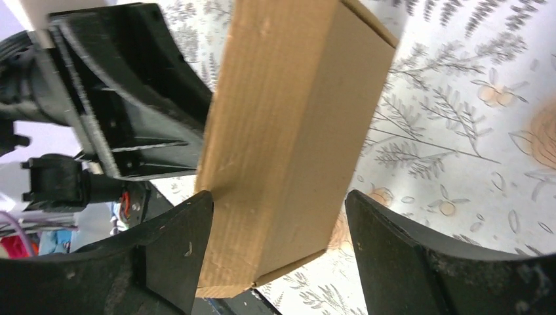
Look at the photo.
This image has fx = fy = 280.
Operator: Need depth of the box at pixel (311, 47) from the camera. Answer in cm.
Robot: I'd say 13.9 centimeters.
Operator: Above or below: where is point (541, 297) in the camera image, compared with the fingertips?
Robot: Point (541, 297) appears below the fingertips in the camera image.
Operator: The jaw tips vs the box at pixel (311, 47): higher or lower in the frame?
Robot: The jaw tips are lower in the frame.
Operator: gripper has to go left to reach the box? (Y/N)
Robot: N
